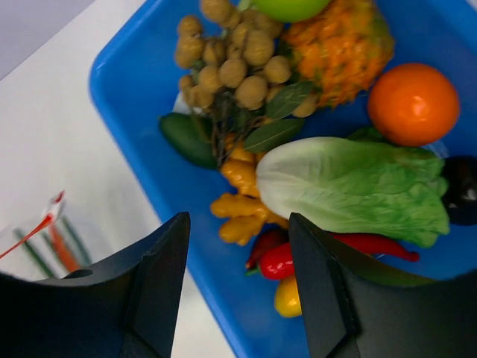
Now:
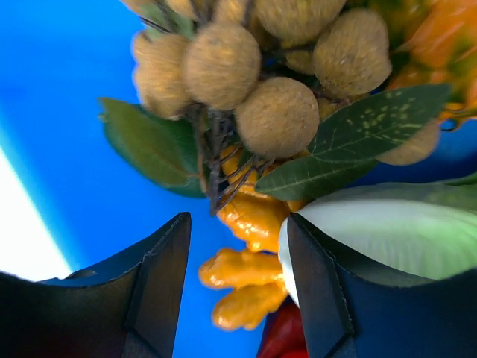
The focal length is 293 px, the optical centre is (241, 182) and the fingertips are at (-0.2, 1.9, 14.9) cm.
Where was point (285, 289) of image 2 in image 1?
[263, 217]
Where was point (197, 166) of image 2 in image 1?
[211, 140]
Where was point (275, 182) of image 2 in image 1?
[253, 142]
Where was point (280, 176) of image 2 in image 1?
[255, 137]
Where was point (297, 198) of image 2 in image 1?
[263, 149]
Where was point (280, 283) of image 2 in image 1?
[260, 213]
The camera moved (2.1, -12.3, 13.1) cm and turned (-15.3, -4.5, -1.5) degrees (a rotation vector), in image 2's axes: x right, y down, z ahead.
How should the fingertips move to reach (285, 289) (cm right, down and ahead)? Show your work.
Match in image 1: (263, 217)
Lens distortion: small
Without the rotation = (263, 217) rotated by (15.3, 4.5, 1.5) degrees = (287, 139)
Disparity in y = 139 - 289 = -150 px
Pixels from centre = 139 - 182 = -43 px
Depth = (focal length * move down - pixels from centre * move ahead) / disparity = (293 * (-12.3) - (-43) * 13.1) / (-150) = (-3603.9 - (-563.3)) / (-150) = -3040.6 / (-150) = 20.3 cm
Right of the camera = (x - centre x) * depth / focal length = (285 - 241) * 20.3 / 293 = 3.0 cm
Down from the camera = (y - centre y) * depth / focal length = (289 - 182) * 20.3 / 293 = 7.4 cm
From the fingertips = (right, down, depth) - fingertips = (3.0, 7.4, 20.3) - (-0.2, 1.9, 14.9) = (3.2, 5.5, 5.4) cm
Between the fingers? no
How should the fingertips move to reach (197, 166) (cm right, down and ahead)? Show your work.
Match in image 1: (211, 140)
Lens distortion: small
Without the rotation = (211, 140) rotated by (15.3, 4.5, 1.5) degrees = (235, 55)
Disparity in y = 55 - 166 = -111 px
Pixels from centre = 55 - 182 = -127 px
Depth = (focal length * move down - pixels from centre * move ahead) / disparity = (293 * (-12.3) - (-127) * 13.1) / (-111) = (-3603.9 - (-1663.7)) / (-111) = -1940.2 / (-111) = 17.5 cm
Right of the camera = (x - centre x) * depth / focal length = (197 - 241) * 17.5 / 293 = -2.6 cm
Down from the camera = (y - centre y) * depth / focal length = (166 - 182) * 17.5 / 293 = -1.0 cm
From the fingertips = (right, down, depth) - fingertips = (-2.6, -1.0, 17.5) - (-0.2, 1.9, 14.9) = (-2.4, -2.9, 2.6) cm
Between the fingers? no
